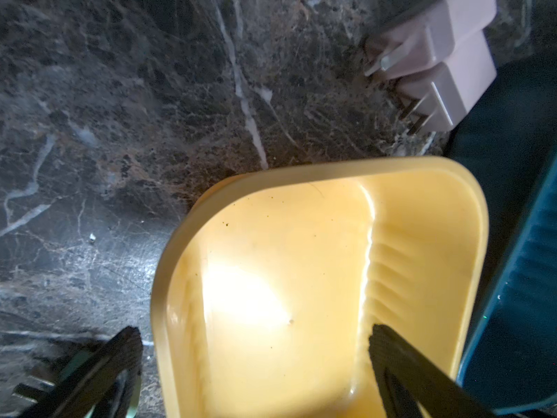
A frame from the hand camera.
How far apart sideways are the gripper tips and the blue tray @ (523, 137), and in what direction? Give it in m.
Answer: Right 0.155 m.
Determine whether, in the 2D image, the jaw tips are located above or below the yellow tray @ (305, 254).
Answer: Below.
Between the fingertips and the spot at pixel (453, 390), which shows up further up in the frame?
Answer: The fingertips.
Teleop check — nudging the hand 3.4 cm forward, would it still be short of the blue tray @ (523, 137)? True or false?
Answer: True.
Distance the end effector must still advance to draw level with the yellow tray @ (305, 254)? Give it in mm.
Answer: 73 mm.
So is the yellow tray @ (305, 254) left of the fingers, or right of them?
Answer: Right.
